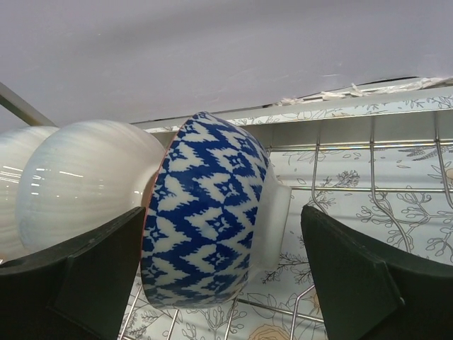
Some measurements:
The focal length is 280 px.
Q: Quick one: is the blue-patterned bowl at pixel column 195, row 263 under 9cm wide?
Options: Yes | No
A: Yes
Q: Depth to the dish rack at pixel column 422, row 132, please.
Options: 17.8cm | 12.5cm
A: 17.8cm
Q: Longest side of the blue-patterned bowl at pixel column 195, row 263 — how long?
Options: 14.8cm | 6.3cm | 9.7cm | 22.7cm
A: 9.7cm
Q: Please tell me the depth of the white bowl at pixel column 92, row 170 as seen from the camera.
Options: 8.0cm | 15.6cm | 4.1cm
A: 15.6cm
